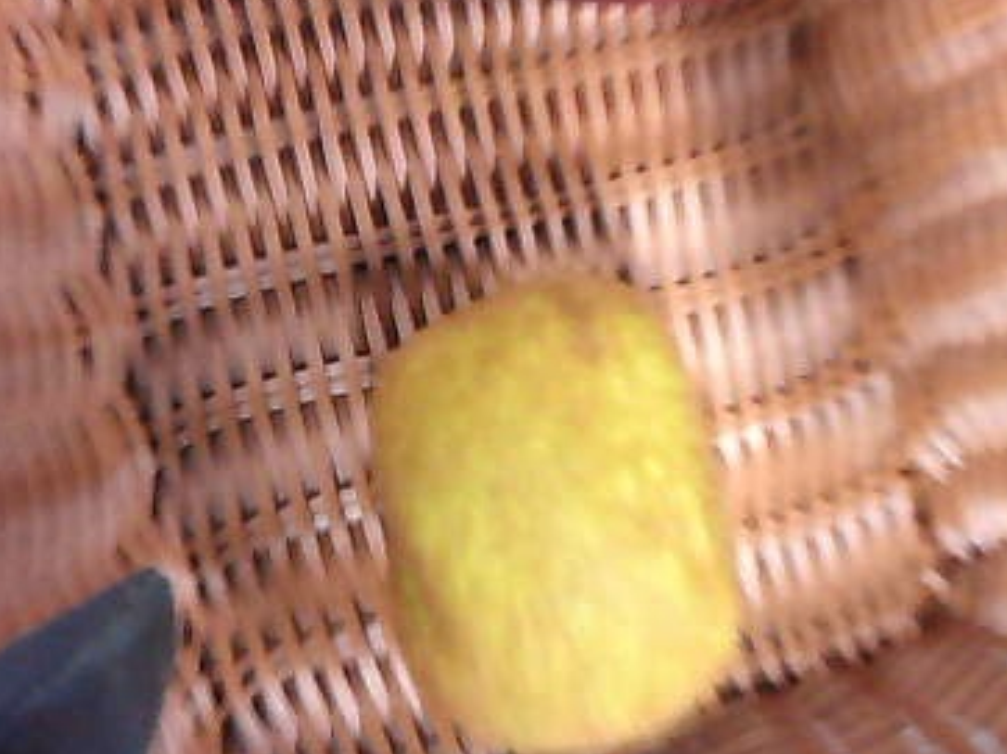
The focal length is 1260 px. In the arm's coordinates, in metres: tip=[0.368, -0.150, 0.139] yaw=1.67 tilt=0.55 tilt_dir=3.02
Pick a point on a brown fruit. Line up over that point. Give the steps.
Brown fruit: at (546, 510)
Going straight down, the gripper lands at: (586, 577)
Offset right in the picture ≈ -0.005 m
Offset up in the picture ≈ 0.010 m
Picture right, in the arm's axes = (cos(yaw), sin(yaw)) = (cos(1.67), sin(1.67)) = (-0.099, 0.995)
Picture up, in the arm's axes = (-sin(yaw), cos(yaw)) = (-0.995, -0.099)
Move = offset right · picture right + offset up · picture up = -0.005 · (-0.099, 0.995) + 0.010 · (-0.995, -0.099) = (-0.009, -0.006) m
New position = tip + move = (0.368, -0.150) + (-0.009, -0.006) = (0.359, -0.156) m
Distance to move = √((-0.009)² + (-0.006)²) = 0.011 m
Lined up before moving (within 0.02 m)? 0.011 < 0.02, so yes
